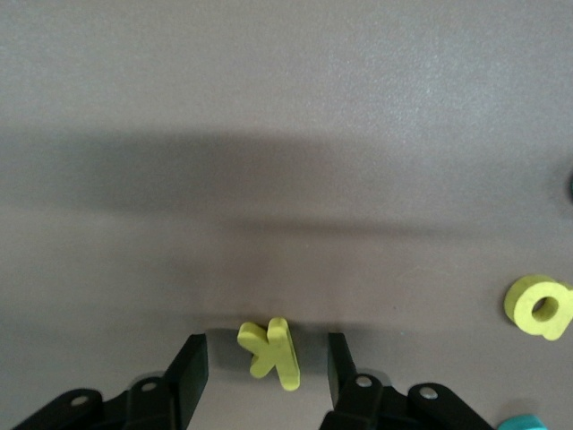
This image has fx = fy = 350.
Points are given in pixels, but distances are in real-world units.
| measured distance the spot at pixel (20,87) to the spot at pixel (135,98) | 4.5cm. |
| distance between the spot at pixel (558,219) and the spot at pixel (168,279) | 16.4cm. |
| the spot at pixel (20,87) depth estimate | 13.3cm. |
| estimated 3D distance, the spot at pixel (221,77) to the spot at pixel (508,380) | 18.2cm. |
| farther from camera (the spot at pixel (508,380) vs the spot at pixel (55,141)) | The spot at pixel (508,380). |
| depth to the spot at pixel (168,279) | 15.2cm. |
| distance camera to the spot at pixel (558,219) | 13.9cm. |
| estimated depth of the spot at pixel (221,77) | 13.0cm. |
